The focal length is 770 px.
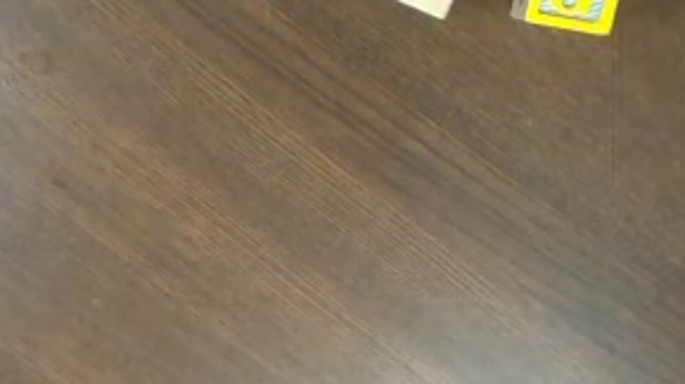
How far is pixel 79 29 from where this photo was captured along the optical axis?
31.4 cm

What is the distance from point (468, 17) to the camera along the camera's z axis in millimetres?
310

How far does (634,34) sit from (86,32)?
0.22 metres

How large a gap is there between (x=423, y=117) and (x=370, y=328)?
3.83 inches

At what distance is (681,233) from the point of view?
33.1 centimetres

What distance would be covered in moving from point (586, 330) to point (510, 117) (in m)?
0.10

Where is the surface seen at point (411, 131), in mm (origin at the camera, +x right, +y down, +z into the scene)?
(28, -25, 323)

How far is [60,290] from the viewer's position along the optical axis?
0.35m

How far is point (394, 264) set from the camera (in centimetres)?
33.8

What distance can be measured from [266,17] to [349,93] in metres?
0.05

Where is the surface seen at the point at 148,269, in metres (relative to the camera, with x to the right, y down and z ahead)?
(-0.087, 0.034, 0.342)

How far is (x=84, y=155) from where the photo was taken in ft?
1.08

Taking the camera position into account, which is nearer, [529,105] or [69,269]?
[529,105]

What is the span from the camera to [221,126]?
32.4cm

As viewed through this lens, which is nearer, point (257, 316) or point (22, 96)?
point (22, 96)

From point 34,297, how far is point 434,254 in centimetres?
18.2

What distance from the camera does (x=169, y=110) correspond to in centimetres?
32.3

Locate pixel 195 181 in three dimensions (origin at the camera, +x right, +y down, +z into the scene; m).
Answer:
(-0.064, -0.005, 0.331)

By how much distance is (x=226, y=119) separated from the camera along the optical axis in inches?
12.73

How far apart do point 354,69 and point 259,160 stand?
5.5 centimetres
